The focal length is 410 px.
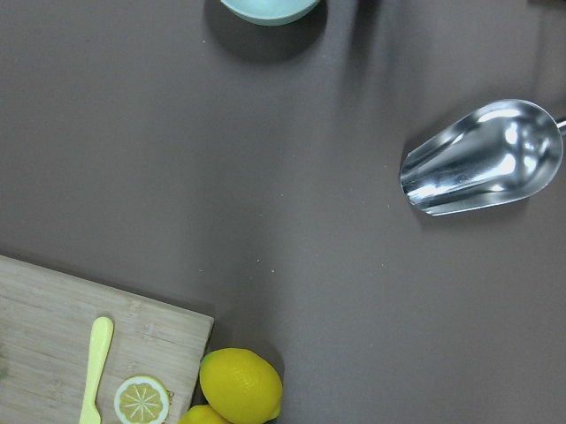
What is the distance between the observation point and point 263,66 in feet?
1.476

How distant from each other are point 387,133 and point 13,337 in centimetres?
46.7

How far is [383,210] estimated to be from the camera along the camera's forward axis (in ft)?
1.456

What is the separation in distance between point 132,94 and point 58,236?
17.9cm

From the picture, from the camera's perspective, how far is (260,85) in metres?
0.450

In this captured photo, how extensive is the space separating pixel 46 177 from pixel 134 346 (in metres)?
0.214

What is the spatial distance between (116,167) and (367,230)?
11.31 inches

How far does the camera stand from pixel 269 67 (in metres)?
0.450

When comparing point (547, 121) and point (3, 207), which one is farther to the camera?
point (3, 207)

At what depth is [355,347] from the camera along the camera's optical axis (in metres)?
0.445

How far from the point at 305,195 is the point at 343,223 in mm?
52

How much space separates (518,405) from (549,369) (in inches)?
1.98

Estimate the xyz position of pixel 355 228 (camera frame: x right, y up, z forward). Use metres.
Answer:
(0.077, -0.019, 0.445)

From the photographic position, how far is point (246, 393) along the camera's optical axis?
391 mm

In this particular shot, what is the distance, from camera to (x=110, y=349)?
440mm

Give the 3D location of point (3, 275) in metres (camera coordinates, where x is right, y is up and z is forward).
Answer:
(-0.308, -0.071, 0.448)

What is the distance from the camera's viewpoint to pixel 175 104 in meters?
0.454

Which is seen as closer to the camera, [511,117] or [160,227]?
[511,117]

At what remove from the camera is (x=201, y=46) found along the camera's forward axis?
0.453 m

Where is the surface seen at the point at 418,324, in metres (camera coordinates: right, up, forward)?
(0.145, -0.123, 0.442)

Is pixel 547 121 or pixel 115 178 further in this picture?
pixel 115 178
